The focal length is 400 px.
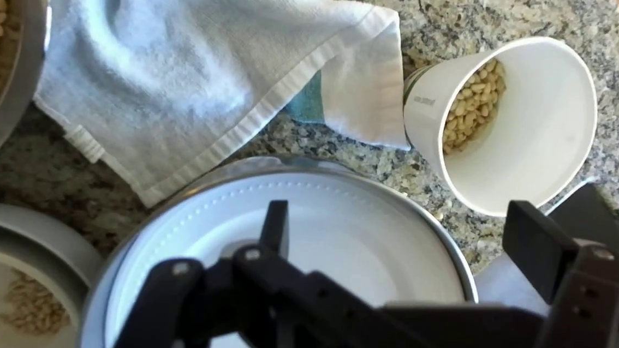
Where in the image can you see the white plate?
(361,234)

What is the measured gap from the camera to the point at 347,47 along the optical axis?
26.9 cm

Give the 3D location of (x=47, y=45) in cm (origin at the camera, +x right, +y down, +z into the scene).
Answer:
(-12.8, -6.3, 19.9)

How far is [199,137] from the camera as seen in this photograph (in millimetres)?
286

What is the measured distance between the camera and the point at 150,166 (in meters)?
0.285

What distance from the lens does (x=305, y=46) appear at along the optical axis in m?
0.262

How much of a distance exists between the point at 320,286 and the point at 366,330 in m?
0.019

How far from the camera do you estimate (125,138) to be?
27.5 cm

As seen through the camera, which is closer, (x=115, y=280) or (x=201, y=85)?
(x=115, y=280)

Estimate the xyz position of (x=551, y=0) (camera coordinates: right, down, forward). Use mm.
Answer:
(178, -128, 289)

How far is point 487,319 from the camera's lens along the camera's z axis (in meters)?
0.091

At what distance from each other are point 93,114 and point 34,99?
3.1cm

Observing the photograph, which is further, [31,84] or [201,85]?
[201,85]

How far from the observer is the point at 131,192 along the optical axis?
0.966 ft

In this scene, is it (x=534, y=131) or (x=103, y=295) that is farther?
(x=534, y=131)

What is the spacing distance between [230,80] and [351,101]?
0.084m

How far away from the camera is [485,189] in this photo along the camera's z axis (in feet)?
0.782

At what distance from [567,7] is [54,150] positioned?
38.2cm
